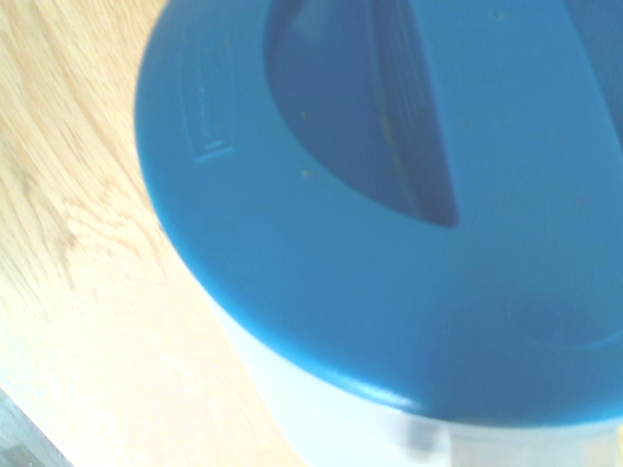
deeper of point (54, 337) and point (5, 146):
point (54, 337)
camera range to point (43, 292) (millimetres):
368
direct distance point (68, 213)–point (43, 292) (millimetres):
60
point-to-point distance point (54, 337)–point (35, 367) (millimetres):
30
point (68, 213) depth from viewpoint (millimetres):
342
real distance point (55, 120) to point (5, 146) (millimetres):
32
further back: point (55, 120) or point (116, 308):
point (116, 308)
